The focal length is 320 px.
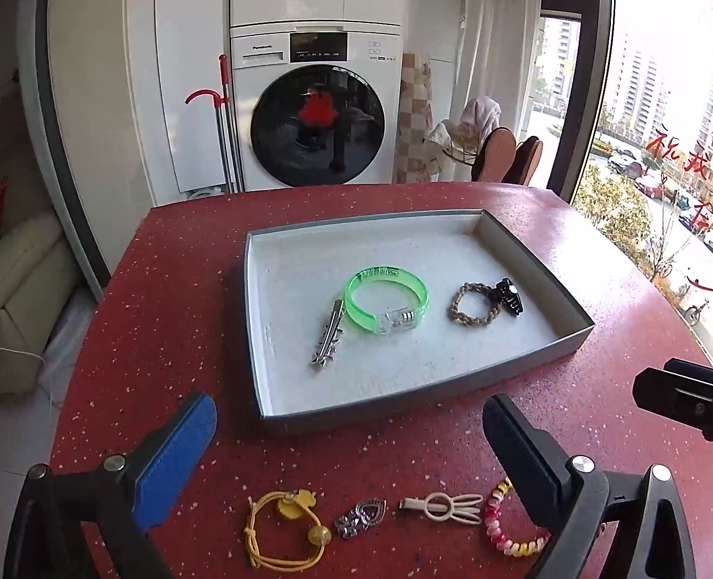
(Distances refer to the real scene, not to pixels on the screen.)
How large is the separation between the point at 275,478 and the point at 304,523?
35 millimetres

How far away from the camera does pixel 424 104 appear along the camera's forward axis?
114.1 centimetres

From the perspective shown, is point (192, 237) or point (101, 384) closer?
point (101, 384)

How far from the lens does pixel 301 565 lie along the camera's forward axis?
126mm

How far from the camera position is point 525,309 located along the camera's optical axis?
11.52 inches

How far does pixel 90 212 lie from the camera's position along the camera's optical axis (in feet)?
2.37

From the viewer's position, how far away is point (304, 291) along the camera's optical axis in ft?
0.98

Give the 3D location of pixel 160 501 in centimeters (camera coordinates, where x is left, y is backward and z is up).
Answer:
(5.1, -5.9, -5.5)

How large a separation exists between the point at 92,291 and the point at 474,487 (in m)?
1.28

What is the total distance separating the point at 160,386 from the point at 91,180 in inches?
34.13

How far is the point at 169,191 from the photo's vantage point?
0.94m

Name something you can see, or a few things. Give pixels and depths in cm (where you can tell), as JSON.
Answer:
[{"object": "yellow hair tie", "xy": [286, 530]}, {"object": "silver brooch", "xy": [361, 517], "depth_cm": 15.3}, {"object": "green bangle", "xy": [387, 301]}, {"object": "braided bracelet", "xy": [473, 303]}, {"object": "window", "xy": [684, 155]}, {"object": "silver hair clip", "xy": [327, 335], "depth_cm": 25.2}]

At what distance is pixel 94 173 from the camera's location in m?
0.66

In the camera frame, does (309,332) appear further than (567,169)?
No

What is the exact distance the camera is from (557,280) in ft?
0.92

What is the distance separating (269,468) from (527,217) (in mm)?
489

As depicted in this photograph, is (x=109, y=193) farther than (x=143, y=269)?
Yes

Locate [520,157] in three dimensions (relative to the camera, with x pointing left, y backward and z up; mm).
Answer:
(-510, -849, 415)
